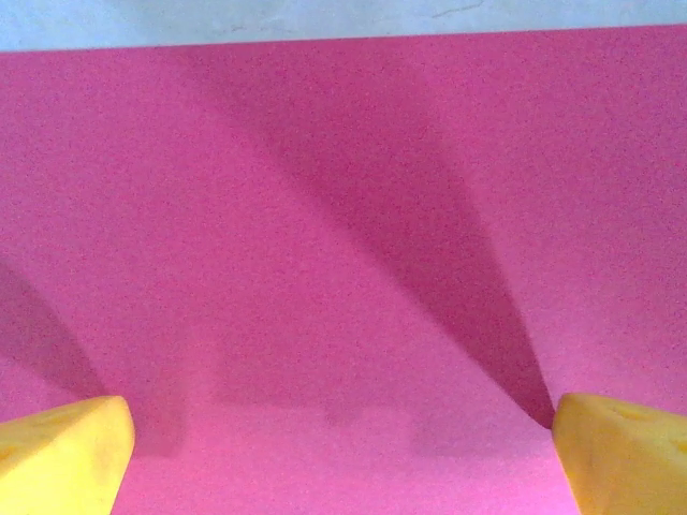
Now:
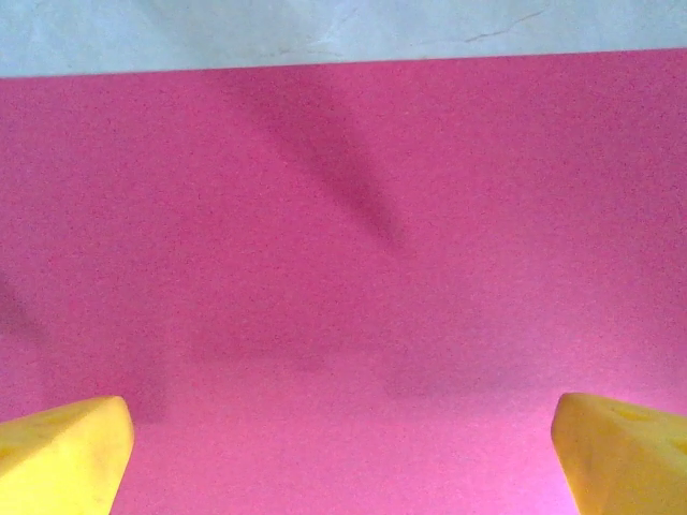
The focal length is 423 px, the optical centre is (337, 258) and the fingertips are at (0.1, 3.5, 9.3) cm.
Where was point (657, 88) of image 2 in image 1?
[656, 69]
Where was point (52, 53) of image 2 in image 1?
[3, 27]
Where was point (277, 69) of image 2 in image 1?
[232, 46]
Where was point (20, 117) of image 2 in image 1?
out of view
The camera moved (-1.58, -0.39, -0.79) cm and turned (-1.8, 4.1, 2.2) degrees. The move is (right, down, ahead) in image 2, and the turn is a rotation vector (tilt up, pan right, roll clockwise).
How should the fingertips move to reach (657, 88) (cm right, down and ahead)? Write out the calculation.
Same point in image 1: (656, 69)
Lens distortion: small
With the camera's turn undone = (656, 69) rotated by (1.8, -4.1, -2.2) degrees = (608, 51)
Disparity in x = 608 - 657 = -49 px
Pixels from centre = 608 - 337 = 271 px
Depth = (focal length × move right - pixels from centre × move ahead) / disparity = (423 × (-1.58) - 271 × (-0.79)) / (-49) = (-668.34 - (-214.09)) / (-49) = -454.25 / (-49) = 9.3 cm
Right of the camera = (x - centre x) × depth / focal length = (657 - 337) × 9.3 / 423 = 7.0 cm
Down from the camera = (y - centre y) × depth / focal length = (88 - 258) × 9.3 / 423 = -3.7 cm
From the fingertips = (right, down, depth) - fingertips = (7.0, -3.7, 9.3) - (0.1, 3.5, 9.3) = (6.9, -7.2, 0.0) cm
Between the fingers? no
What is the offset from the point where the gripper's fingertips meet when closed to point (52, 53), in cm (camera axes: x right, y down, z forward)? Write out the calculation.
Same point in image 1: (3, 27)
Lens distortion: small
With the camera's turn undone = (3, 27) rotated by (1.8, -4.1, -2.2) degrees = (-66, 9)
Disparity in x = -66 - 52 = -118 px
Pixels from centre = -66 - 337 = -403 px
Depth = (focal length × move right - pixels from centre × move ahead) / disparity = (423 × (-1.58) - (-403) × (-0.79)) / (-118) = (-668.34 - 318.37) / (-118) = -986.71 / (-118) = 8.4 cm
Right of the camera = (x - centre x) × depth / focal length = (52 - 337) × 8.4 / 423 = -5.7 cm
Down from the camera = (y - centre y) × depth / focal length = (53 - 258) × 8.4 / 423 = -4.1 cm
From the fingertips = (right, down, depth) - fingertips = (-5.7, -4.1, 8.4) - (0.1, 3.5, 9.3) = (-5.8, -7.6, -0.9) cm
Between the fingers? no
